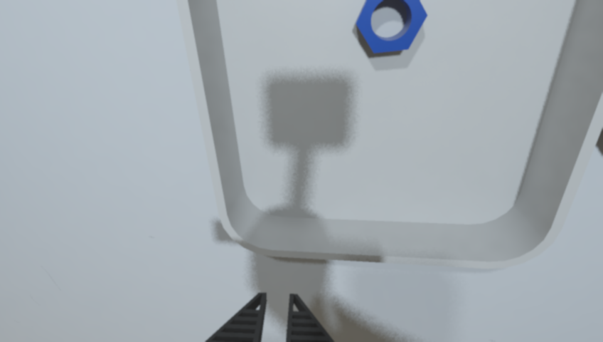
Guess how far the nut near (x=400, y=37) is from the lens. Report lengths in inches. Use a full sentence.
The nut near (x=400, y=37) sits 7.0 in from the camera.
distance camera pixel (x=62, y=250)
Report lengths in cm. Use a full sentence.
From the lens, pixel (x=62, y=250) is about 32.3 cm away.
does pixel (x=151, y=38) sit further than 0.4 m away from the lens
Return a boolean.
false
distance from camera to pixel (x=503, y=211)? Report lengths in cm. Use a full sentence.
Pixel (x=503, y=211) lies at roughly 23.6 cm from the camera.
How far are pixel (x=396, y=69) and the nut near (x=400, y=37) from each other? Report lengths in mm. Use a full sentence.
The direct distance between pixel (x=396, y=69) and the nut near (x=400, y=37) works out to 26 mm.
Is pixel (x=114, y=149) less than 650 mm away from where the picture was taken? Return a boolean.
true
